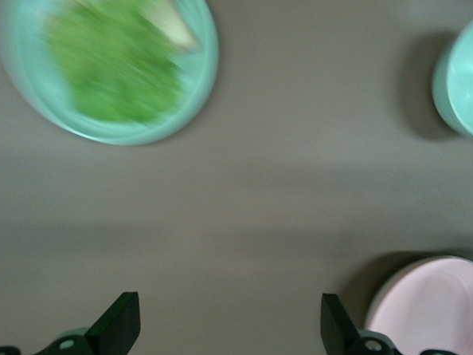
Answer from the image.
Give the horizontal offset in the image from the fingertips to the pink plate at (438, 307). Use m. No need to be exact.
right by 0.25
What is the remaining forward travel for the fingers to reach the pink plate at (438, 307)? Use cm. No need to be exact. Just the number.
22
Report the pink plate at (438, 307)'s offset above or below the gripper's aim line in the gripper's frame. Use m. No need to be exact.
down by 0.10
